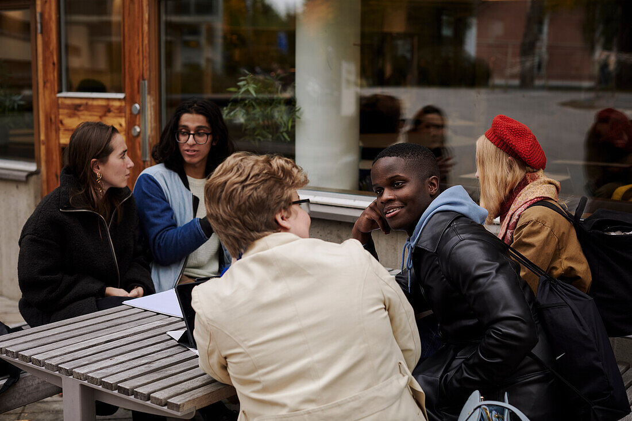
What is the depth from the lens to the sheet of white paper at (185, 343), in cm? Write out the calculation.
Edges: (168, 331), (198, 355)
True span across the view ≈ 14.0 cm
Apparent span = √((198 - 168)² + (355 - 331)²) = 38 px
Focal length ≈ 640 px
Depth = focal length × true span / apparent span = 640 × 14.0 / 38 = 235.8 cm
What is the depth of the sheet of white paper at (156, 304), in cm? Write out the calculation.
Edges: (122, 303), (174, 289)
True span across the view ≈ 23.3 cm
Apparent span = √((174 - 122)² + (303 - 289)²) = 54 px
Depth = focal length × true span / apparent span = 640 × 23.3 / 54 = 276.1 cm
